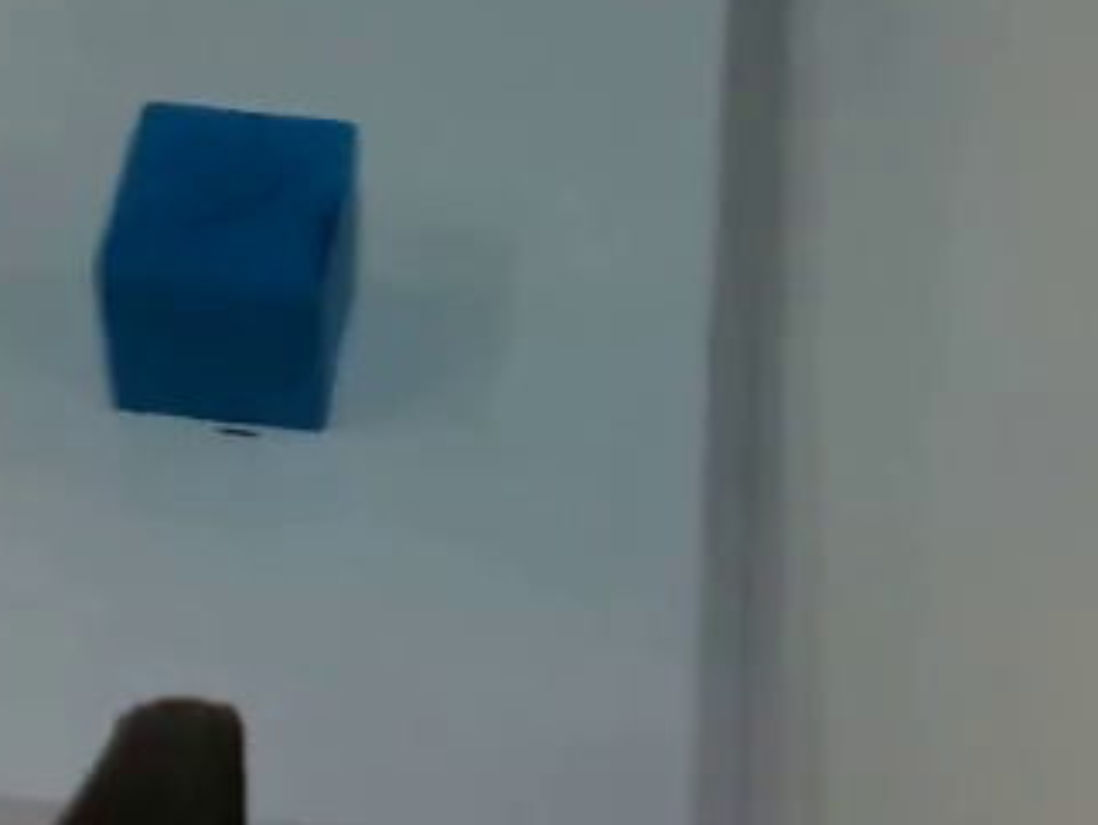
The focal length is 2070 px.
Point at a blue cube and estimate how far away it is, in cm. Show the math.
Location: (236, 213)
Edges: (210, 421), (242, 112)
Size in the image = √((242 − 210)² + (421 − 112)²) = 311 px
Physical size ≈ 6.8 cm
Depth = focal length × physical size / size in the image = 2070 × 6.8 / 311 = 45.3 cm
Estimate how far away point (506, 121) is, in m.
0.52
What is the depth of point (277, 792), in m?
0.40
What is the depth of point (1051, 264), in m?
0.48
